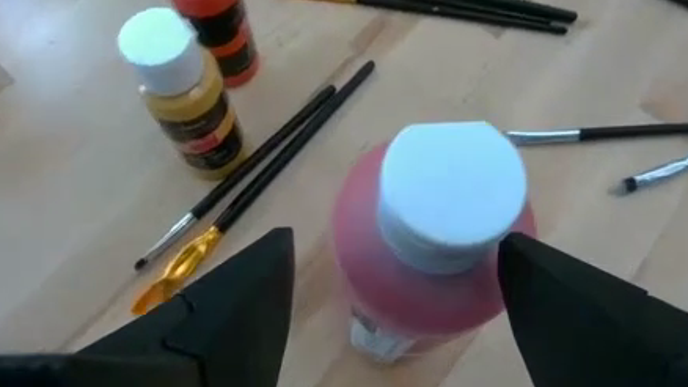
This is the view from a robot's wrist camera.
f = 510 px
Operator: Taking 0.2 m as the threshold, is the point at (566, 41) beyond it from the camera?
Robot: yes
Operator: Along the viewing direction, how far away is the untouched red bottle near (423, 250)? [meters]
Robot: ~0.11 m
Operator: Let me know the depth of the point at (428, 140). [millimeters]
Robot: ~107 mm
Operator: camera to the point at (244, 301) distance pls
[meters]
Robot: ~0.07 m
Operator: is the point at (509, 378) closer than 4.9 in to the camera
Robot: no
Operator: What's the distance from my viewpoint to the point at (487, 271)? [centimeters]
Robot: ~12 cm
